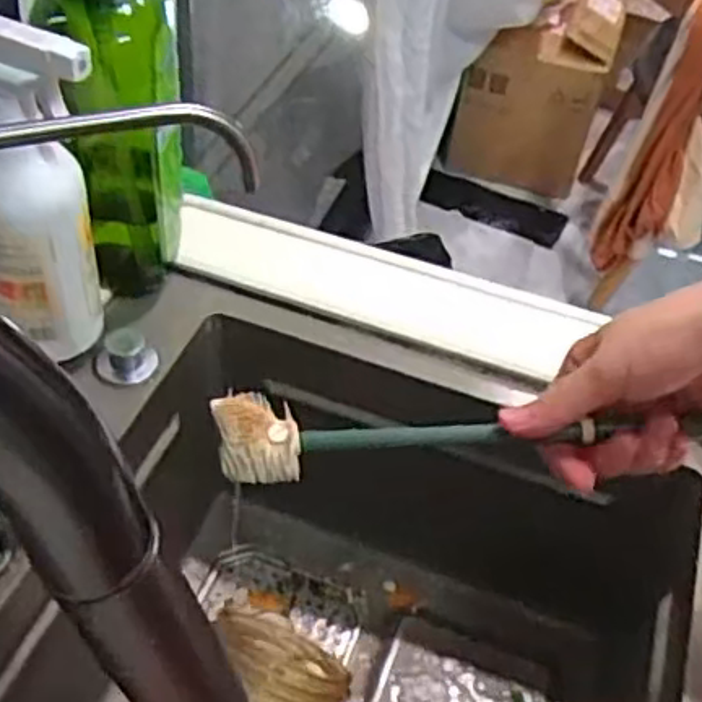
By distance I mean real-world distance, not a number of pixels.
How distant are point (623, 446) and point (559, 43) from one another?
5.039 ft

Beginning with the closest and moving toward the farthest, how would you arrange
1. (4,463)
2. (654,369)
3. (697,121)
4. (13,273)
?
(4,463)
(654,369)
(13,273)
(697,121)

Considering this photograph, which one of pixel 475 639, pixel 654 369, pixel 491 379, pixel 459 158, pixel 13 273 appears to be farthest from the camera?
pixel 459 158

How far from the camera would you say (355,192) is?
1.961 meters

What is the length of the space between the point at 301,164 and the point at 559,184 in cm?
57.2

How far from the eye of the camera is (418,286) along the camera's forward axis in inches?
28.06

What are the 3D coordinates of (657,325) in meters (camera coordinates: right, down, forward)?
(0.148, -0.013, 0.463)

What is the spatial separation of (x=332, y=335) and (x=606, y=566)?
0.299 meters

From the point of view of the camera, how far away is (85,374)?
2.069 ft

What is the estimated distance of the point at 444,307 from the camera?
0.711m

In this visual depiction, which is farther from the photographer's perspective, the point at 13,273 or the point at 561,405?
the point at 13,273

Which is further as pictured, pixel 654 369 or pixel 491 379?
pixel 491 379

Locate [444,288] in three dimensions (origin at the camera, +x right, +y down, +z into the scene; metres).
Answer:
(0.070, -0.047, 0.708)

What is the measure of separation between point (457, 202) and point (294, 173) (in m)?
0.369

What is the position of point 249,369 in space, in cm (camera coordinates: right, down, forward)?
(-7.4, 1.4, 68.9)

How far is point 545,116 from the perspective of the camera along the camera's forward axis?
1.957 m

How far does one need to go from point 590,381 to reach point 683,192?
1137 millimetres

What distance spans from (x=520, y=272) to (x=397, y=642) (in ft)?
3.978

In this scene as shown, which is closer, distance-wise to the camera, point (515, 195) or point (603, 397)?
point (603, 397)

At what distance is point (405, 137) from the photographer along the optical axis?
131.4 cm

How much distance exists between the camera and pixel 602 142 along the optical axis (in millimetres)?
2047

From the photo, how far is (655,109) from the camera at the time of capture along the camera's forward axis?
147.5 centimetres

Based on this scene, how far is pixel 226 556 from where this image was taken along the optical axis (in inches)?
30.59
